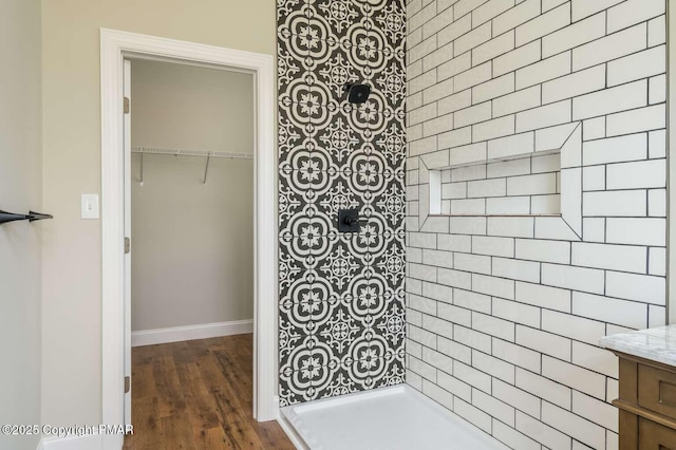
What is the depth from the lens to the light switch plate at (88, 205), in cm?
200.2
